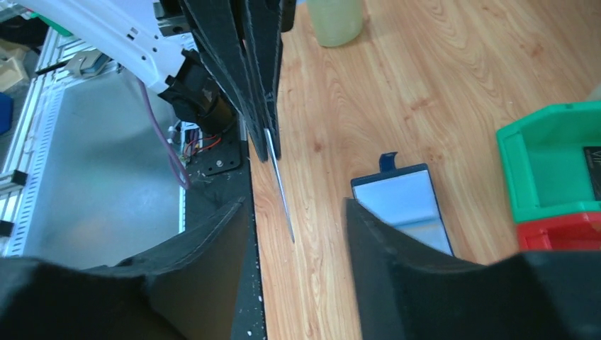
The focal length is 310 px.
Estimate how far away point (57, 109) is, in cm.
72.4
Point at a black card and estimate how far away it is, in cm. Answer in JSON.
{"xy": [594, 159], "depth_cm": 36.2}
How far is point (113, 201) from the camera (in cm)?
55.2
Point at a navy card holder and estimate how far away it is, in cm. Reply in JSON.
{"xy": [404, 202], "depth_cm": 39.0}
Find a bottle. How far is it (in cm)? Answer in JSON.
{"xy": [336, 18], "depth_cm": 49.9}
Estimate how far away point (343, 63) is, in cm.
53.4
